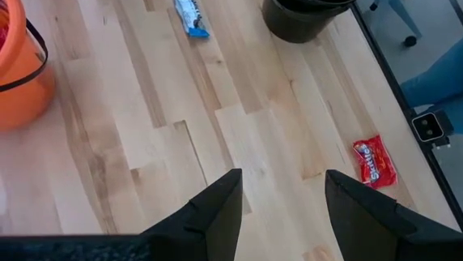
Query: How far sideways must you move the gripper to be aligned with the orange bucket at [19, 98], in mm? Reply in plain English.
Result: Laterally, the orange bucket at [19, 98] lies away from the gripper tips by 260 millimeters to the left.
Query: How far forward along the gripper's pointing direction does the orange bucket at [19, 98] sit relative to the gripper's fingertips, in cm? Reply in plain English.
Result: Projected onto the approach axis, the distance from the fingertips to the orange bucket at [19, 98] comes to 16.6 centimeters.
